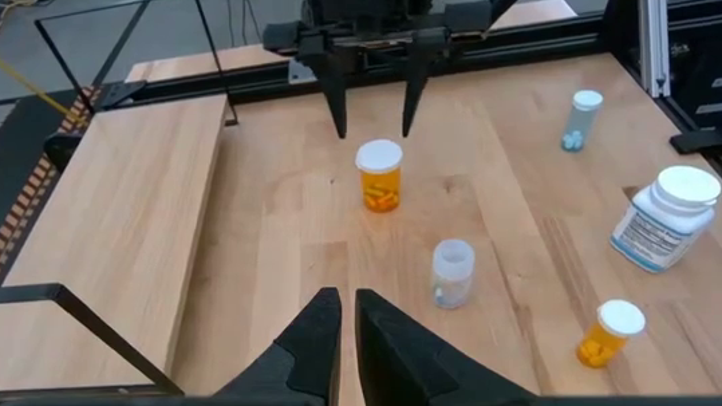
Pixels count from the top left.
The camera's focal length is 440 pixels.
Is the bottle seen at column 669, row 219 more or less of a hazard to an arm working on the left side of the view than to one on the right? less
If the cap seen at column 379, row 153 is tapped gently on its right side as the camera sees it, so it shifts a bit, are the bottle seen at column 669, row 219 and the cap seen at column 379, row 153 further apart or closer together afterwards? further apart
